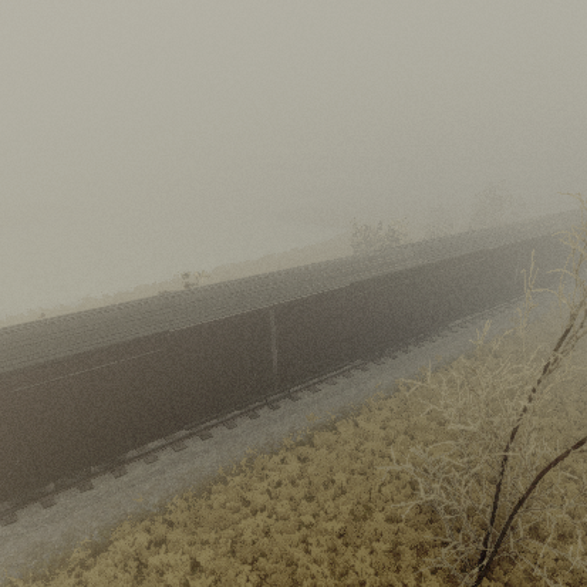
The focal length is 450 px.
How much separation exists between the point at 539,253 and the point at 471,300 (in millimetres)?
7379

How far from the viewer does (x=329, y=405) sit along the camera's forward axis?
61.6ft

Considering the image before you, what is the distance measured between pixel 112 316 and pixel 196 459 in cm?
562

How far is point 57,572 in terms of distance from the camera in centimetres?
1208

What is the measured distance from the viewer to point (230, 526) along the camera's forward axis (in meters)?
13.0

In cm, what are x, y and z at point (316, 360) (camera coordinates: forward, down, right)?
(1838, 279, 98)

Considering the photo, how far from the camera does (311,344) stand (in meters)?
18.0

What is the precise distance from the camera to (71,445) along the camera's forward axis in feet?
43.8

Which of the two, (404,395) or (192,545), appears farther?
(404,395)

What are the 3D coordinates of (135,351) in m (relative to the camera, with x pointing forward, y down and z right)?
(13.88, 1.80, -4.60)

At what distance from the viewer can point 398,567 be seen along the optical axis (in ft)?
37.8

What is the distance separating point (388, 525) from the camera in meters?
12.5

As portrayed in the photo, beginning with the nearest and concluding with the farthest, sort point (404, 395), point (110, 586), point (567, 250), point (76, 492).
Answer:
point (110, 586) → point (76, 492) → point (404, 395) → point (567, 250)

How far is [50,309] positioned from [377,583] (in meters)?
28.1

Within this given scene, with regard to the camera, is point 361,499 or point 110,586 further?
point 361,499

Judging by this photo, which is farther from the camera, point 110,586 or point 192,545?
point 192,545

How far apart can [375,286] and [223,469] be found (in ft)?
31.8

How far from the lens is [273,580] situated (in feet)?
37.1

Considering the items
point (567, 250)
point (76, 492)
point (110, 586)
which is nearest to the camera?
point (110, 586)

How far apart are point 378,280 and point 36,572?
15270 millimetres
